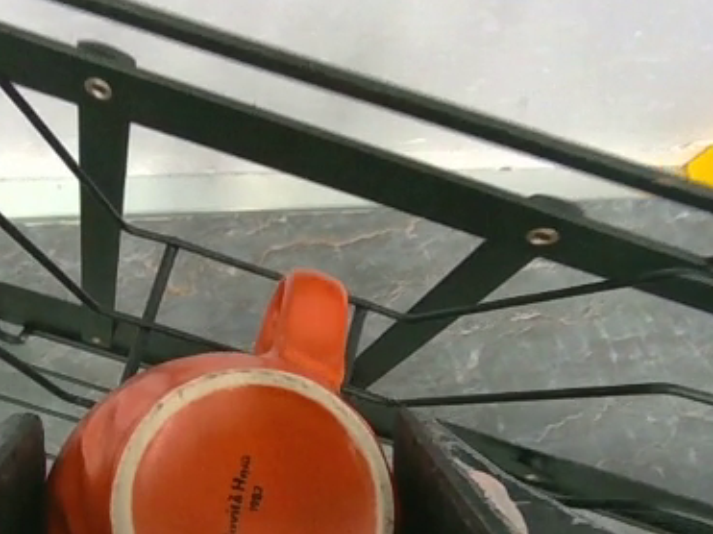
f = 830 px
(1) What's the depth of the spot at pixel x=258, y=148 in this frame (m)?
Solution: It's about 0.170 m away.
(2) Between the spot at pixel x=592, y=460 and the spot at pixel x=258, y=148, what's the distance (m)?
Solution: Around 0.317 m.
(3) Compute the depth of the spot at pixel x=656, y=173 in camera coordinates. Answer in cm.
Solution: That's 14.4 cm.
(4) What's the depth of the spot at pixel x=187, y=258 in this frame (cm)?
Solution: 40.7 cm.
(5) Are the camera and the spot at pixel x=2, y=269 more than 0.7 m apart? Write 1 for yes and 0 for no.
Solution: 0
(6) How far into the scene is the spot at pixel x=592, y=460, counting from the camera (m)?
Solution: It's roughly 0.430 m from the lens.
